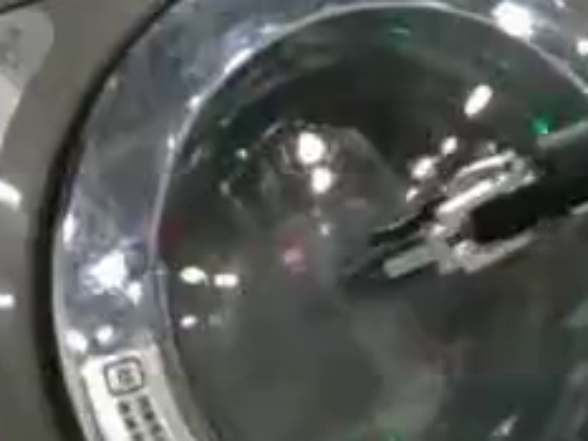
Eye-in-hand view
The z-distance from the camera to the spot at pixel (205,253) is 66 cm.
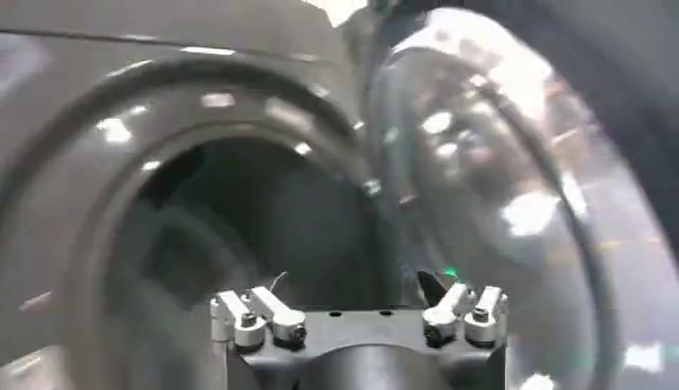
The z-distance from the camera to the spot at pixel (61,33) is 33 cm.
